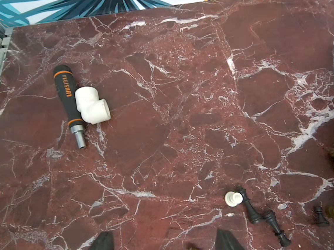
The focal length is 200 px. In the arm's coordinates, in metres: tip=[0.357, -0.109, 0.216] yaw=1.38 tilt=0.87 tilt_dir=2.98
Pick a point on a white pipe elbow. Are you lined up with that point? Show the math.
White pipe elbow: at (91, 104)
Going straight down, the gripper lands at: (170, 223)
Gap right in the picture ≈ -0.125 m
Gap up in the picture ≈ 0.168 m
Picture right, in the arm's axes = (cos(yaw), sin(yaw)) = (cos(1.38), sin(1.38)) = (0.190, 0.982)
Picture up, in the arm's axes = (-sin(yaw), cos(yaw)) = (-0.982, 0.190)
Move = gap right × picture right + gap up × picture up = -0.125 × (0.190, 0.982) + 0.168 × (-0.982, 0.190) = (-0.189, -0.091) m
Target = tip + move = (0.357, -0.109) + (-0.189, -0.091) = (0.168, -0.200) m
Length of the move = √((-0.189)² + (-0.091)²) = 0.210 m
Lined up (within 0.02 m)? 0.210 ≥ 0.02, so no
